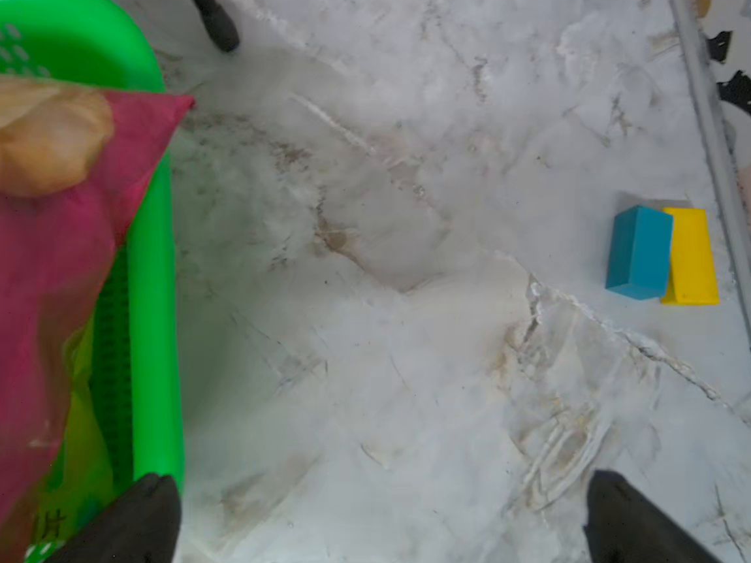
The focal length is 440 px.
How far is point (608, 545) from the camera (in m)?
0.087
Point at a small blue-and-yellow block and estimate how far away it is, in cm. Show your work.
Pixel: (637, 277)
Edges: (635, 298), (646, 207)
Span in pixels = √((646 − 635)² + (298 − 207)²) = 92 px
Real span ≈ 5.4 cm
Depth = focal length × real span ÷ span in pixels = 440 × 5.4 ÷ 92 = 25.8 cm
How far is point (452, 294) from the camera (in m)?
0.278
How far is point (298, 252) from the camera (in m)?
0.274
